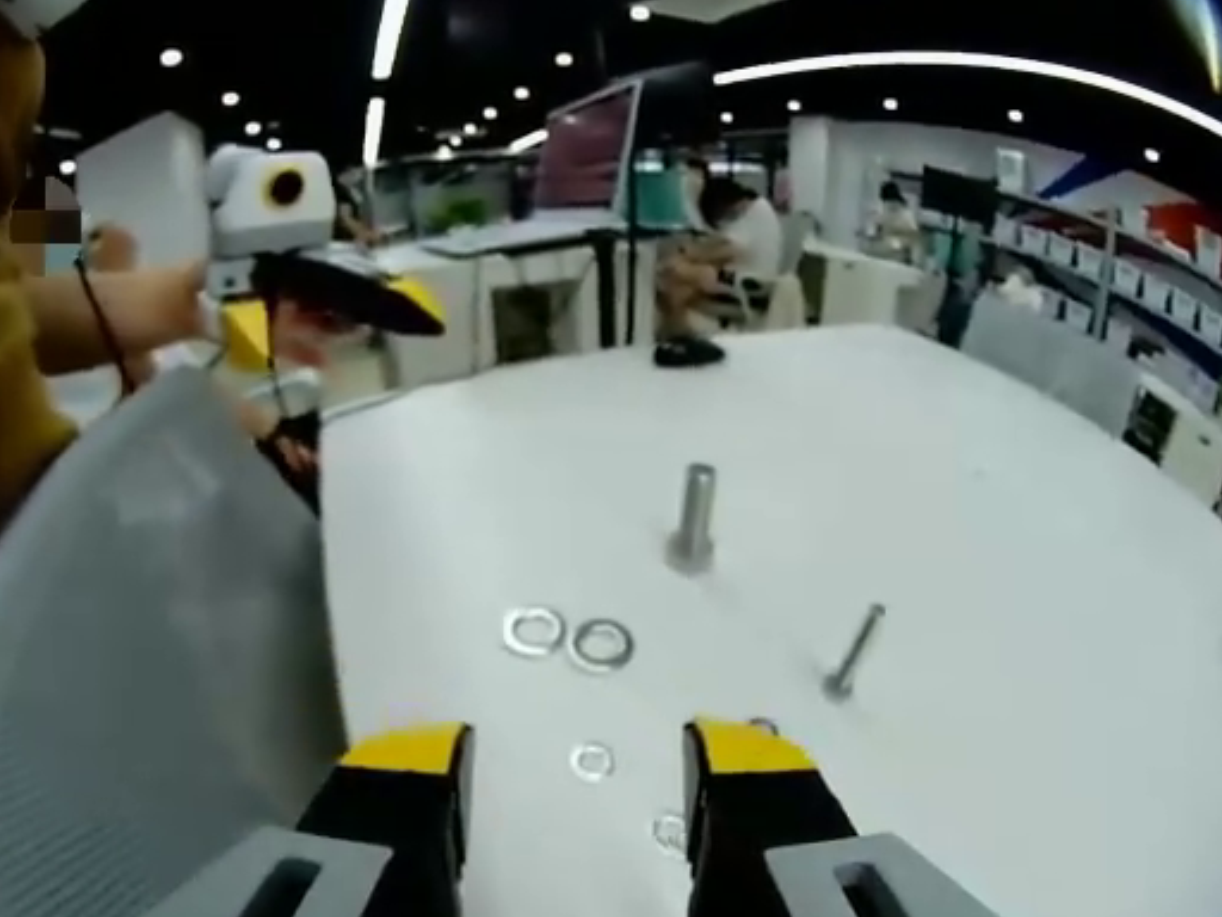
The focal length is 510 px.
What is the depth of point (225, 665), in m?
0.202
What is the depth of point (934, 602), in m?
0.262
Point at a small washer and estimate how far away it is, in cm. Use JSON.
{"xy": [528, 617], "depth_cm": 28.0}
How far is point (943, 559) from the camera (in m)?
0.294
